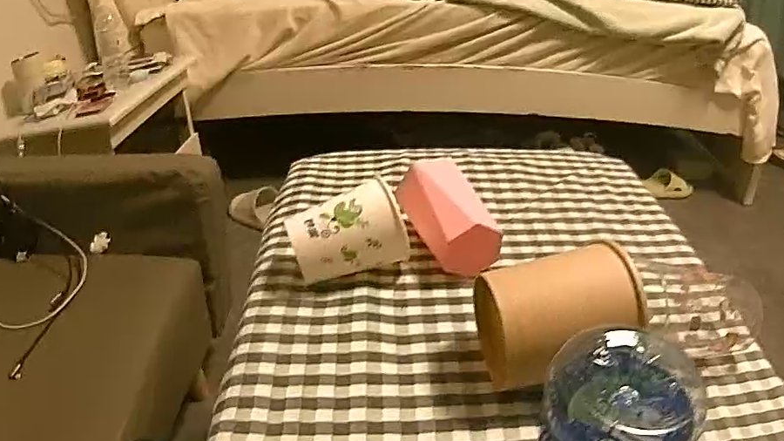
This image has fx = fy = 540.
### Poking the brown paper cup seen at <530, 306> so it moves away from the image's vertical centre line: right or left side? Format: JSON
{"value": "left"}

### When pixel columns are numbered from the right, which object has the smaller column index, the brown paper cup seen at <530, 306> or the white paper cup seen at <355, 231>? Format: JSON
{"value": "the brown paper cup"}

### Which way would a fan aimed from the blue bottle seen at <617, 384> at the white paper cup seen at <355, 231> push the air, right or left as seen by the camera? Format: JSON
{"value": "left"}

